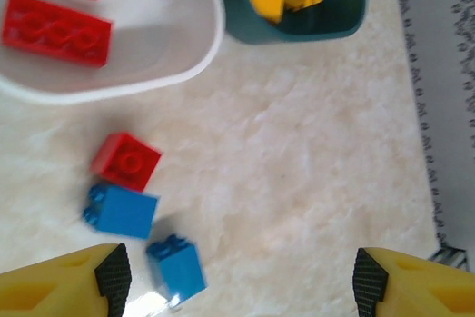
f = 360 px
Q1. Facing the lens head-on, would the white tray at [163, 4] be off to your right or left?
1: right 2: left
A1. 1

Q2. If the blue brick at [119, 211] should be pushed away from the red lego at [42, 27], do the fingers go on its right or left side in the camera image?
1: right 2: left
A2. 2

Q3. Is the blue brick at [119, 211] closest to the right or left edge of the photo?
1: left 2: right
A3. 1

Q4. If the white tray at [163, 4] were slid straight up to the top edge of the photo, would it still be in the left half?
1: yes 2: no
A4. 1

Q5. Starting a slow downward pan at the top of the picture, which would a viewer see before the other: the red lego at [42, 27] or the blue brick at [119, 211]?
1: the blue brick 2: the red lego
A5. 2

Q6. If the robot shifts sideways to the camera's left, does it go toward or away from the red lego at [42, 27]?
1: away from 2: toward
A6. 2

